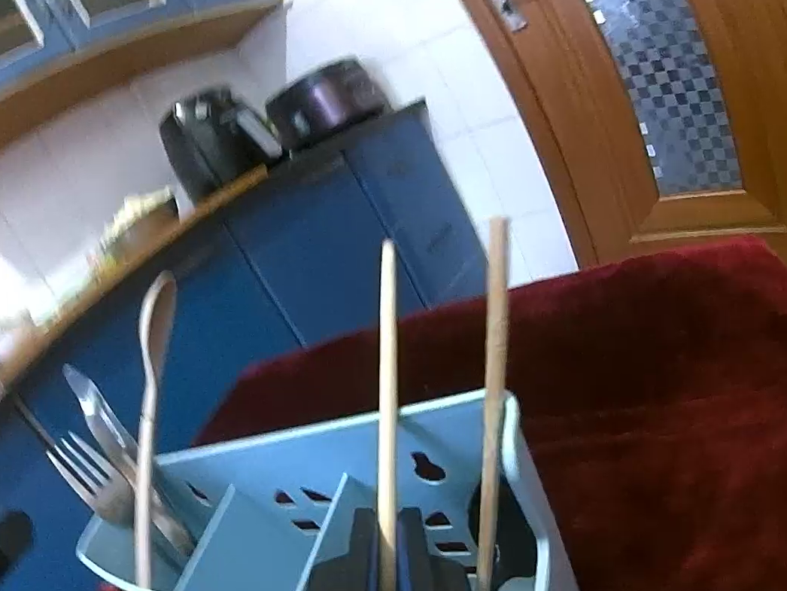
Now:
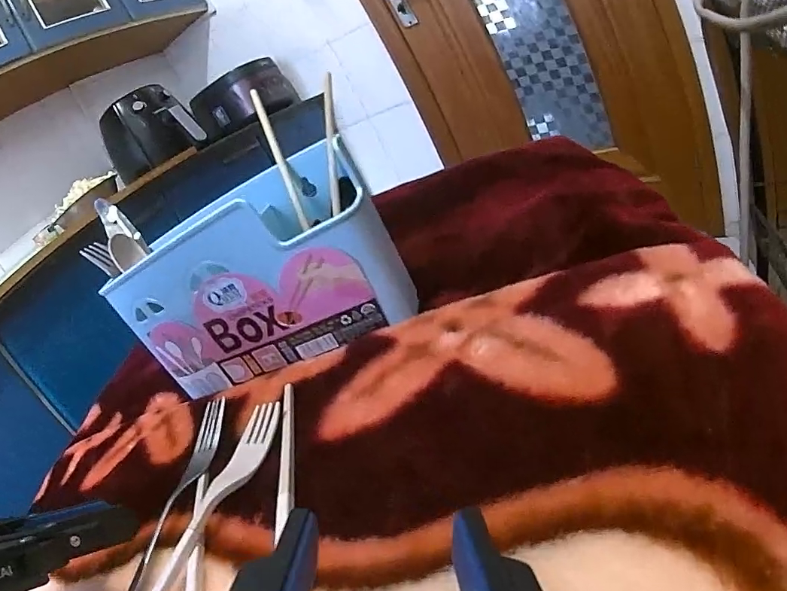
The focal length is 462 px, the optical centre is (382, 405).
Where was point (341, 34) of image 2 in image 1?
[437, 34]
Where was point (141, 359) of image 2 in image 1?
hidden
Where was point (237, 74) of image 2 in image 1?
[318, 77]
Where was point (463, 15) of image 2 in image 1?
[576, 19]
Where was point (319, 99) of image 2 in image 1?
[413, 109]
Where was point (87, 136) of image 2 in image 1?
[147, 137]
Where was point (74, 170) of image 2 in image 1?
[133, 179]
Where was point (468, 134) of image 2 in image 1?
[581, 160]
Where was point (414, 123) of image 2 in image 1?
[521, 142]
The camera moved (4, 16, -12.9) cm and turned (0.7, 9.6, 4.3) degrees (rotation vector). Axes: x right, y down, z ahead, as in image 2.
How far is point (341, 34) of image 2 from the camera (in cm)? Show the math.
Match in image 1: (437, 34)
Lens distortion: too large to triangulate
Depth ≈ 109.4 cm
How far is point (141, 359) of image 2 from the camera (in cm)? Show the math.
Match in image 1: hidden, so can't triangulate
Depth ≈ 47.1 cm
